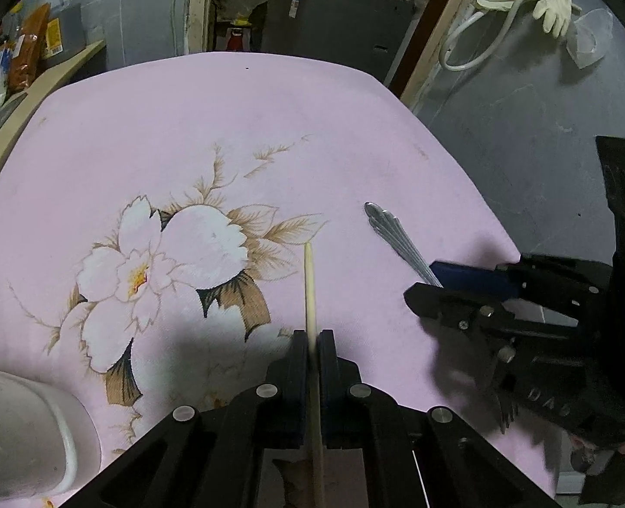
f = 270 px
Prompt: Distance of the surface at x=365, y=294 relative to the surface at x=111, y=283?
Response: 5.3 in

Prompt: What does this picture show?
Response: Two black robot grippers hold a thin wooden stick and a metal utensil over a pink, flower-patterned surface.

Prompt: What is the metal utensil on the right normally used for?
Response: Picking up and eating food

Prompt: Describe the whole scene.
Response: A pink surface printed with a large white flower and brown leaves fills most of the view. A black gripper at the bottom holds a thin wooden stick, while another black gripper on the right holds a metal utensil. A whitish container sits at the lower left, and a grey wall and some clutter are visible in the background.

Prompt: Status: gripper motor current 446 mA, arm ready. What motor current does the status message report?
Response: 446 mA

